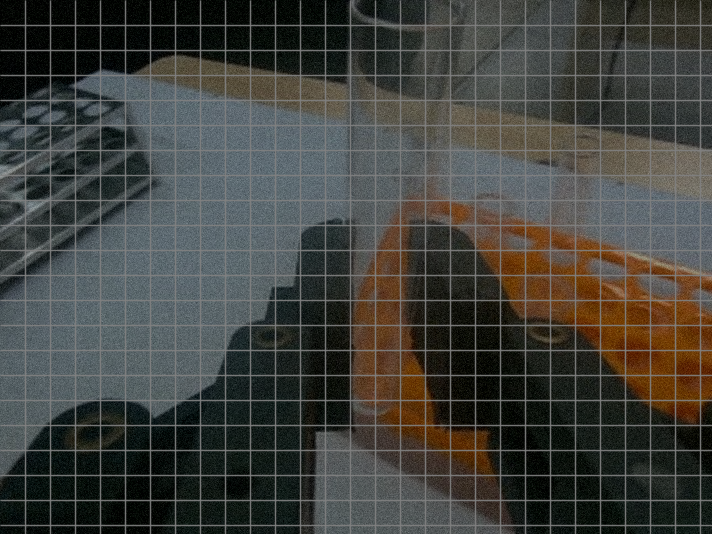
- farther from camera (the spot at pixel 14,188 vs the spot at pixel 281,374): The spot at pixel 14,188.
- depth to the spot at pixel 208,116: 18.8 inches.
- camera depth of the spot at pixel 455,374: 3.2 inches.
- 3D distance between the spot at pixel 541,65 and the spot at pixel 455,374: 87.2 inches.
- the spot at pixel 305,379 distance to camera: 2.5 inches.
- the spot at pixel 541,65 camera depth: 78.4 inches.
